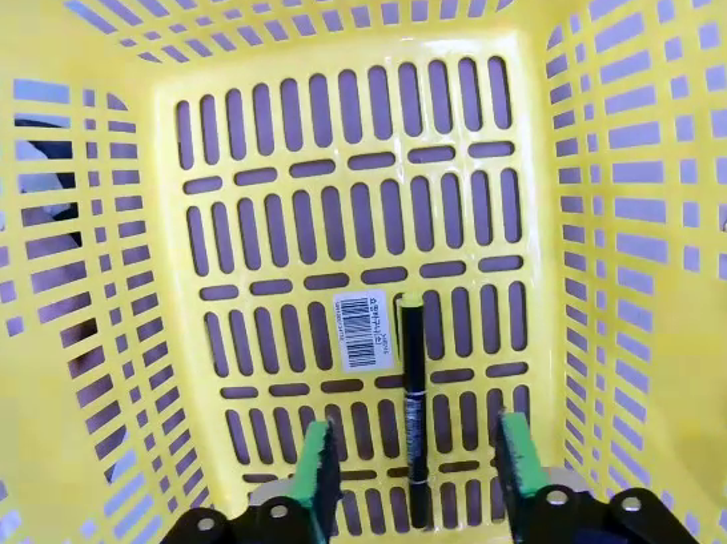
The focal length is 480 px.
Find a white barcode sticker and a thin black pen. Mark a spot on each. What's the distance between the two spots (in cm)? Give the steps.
White barcode sticker: at (364, 333), depth ≈ 22.9 cm
Thin black pen: at (414, 398), depth ≈ 22.2 cm
Difference across the image ≈ 3.9 cm
Depth difference = 22.9 − 22.2 = 0.7 cm
Straight-line distance = √(difference across the image² + depth difference²) = √(3.9² + 0.7²) = 4.0 cm
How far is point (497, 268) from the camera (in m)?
0.225
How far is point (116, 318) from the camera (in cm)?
18.3
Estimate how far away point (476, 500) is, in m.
0.253
